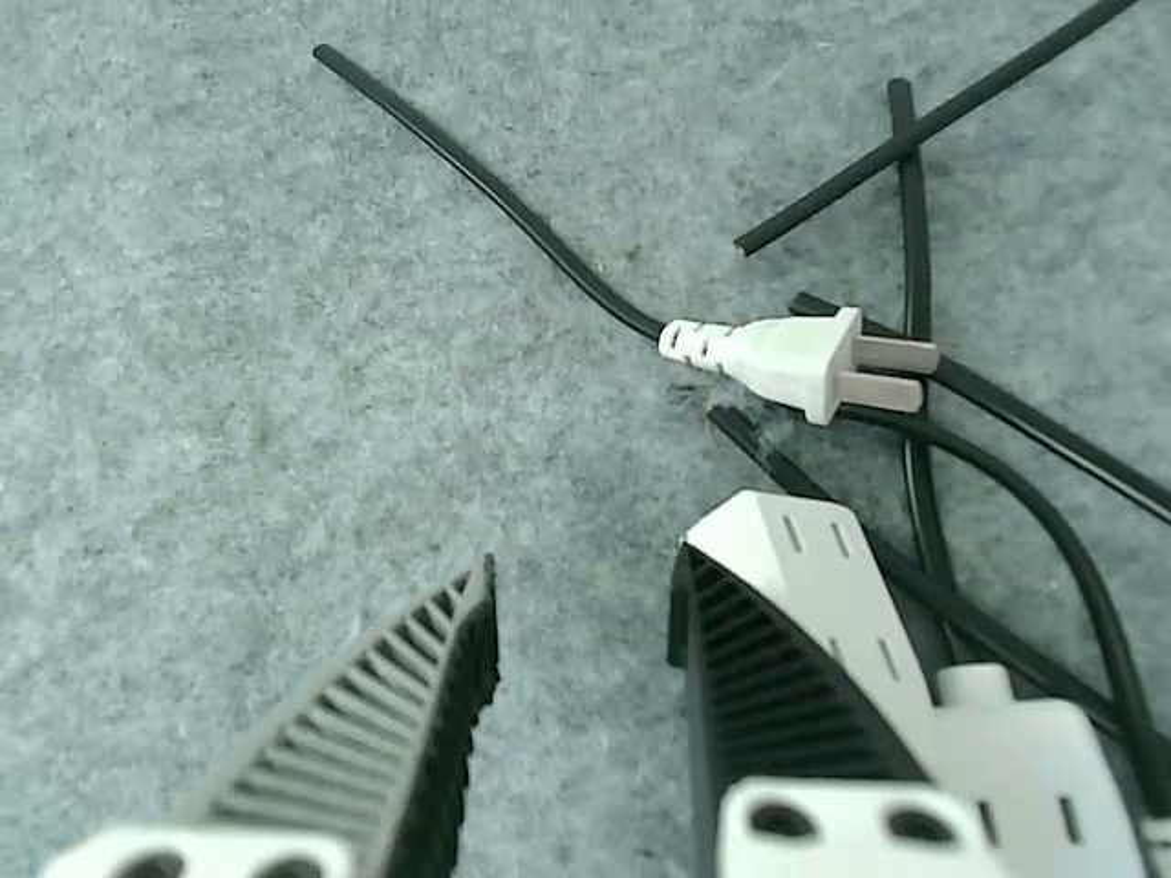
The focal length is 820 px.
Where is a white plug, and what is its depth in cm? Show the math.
Pixel: (794, 361)
Endpoints: (796, 319), (803, 412)
Apparent size = sqrt((803 - 796)^2 + (412 - 319)^2) = 93 px
Physical size: about 1.9 cm
Distance = focal length * physical size / apparent size = 820 * 1.9 / 93 = 16.8 cm
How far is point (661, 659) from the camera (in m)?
0.163
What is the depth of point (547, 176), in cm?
20.2
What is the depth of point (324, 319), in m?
0.200
